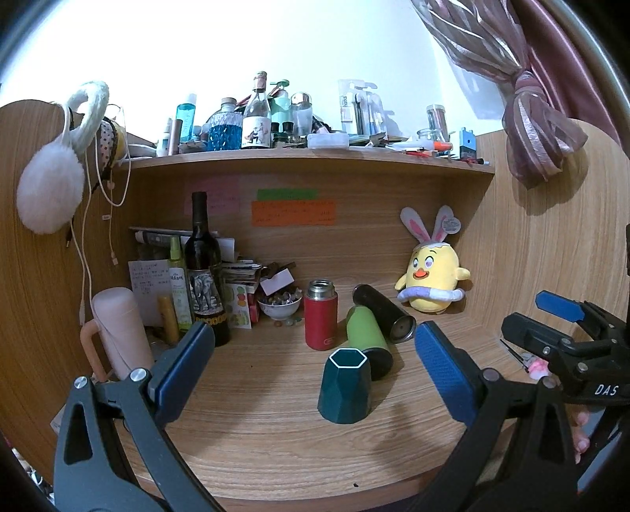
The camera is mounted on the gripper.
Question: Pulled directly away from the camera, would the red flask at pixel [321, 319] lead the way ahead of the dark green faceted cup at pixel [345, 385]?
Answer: yes

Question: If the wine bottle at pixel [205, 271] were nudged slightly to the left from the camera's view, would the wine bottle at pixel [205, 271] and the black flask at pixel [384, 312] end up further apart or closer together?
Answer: further apart

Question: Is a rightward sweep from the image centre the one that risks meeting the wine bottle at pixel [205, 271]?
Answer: no

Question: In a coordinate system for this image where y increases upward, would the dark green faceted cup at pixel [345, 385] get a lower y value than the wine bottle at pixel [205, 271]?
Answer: yes

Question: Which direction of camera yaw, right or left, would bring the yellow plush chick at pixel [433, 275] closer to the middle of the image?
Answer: right

